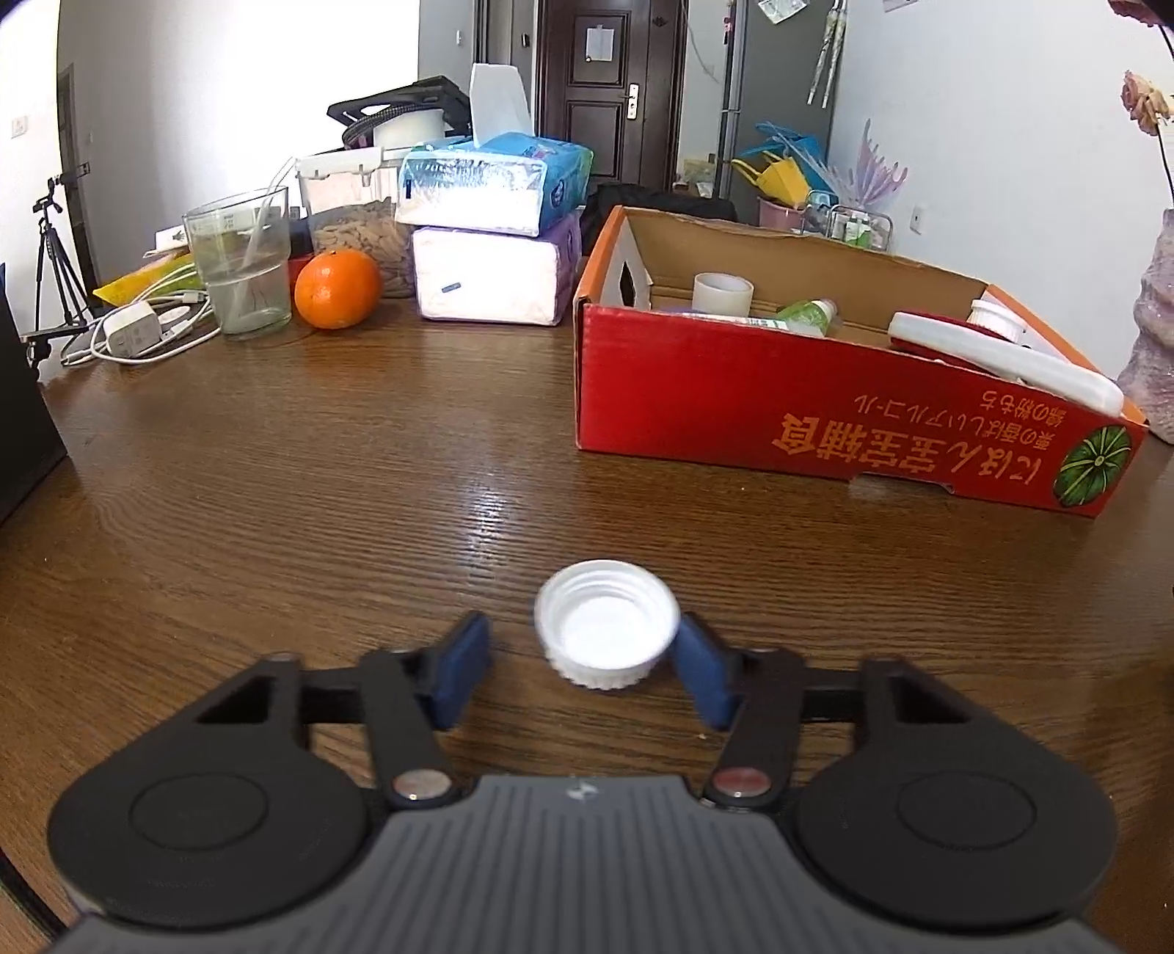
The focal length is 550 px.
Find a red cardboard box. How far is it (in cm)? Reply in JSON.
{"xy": [662, 385], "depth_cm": 21.8}
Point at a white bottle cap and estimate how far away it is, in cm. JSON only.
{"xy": [605, 617], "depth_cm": 15.5}
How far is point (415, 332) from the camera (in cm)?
34.8
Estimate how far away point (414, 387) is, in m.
0.289
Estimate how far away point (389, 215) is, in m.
0.354
